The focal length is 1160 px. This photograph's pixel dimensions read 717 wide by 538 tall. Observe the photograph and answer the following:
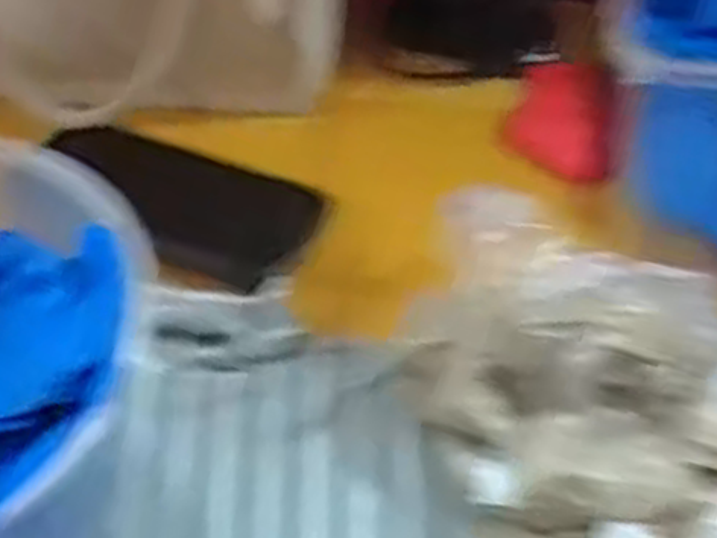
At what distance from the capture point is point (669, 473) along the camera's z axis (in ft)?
1.45

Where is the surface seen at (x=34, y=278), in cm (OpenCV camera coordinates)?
(-14.0, 0.4, 49.1)

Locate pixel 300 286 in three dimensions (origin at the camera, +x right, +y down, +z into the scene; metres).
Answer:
(-0.028, 0.009, 0.556)

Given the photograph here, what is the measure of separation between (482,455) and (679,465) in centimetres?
7.2

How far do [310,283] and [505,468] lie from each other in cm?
15.1

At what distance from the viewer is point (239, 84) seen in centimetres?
59.3

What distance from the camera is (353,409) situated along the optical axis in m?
0.51

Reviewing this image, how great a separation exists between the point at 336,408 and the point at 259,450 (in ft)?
0.13

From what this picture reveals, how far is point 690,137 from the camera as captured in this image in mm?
587

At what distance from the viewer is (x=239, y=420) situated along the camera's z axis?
50.7 centimetres

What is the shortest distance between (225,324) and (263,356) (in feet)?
0.08

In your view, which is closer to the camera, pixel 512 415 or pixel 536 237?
pixel 512 415

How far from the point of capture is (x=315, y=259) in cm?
57.4

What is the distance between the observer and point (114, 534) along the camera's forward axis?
1.502 ft

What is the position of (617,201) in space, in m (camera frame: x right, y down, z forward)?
(0.119, -0.030, 0.563)

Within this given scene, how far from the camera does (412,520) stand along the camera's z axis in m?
0.47

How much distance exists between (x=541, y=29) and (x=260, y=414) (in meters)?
0.29

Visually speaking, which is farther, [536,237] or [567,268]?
[536,237]

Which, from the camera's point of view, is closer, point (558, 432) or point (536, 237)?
point (558, 432)

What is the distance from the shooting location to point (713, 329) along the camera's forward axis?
47.5cm

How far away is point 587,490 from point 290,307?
0.556 ft
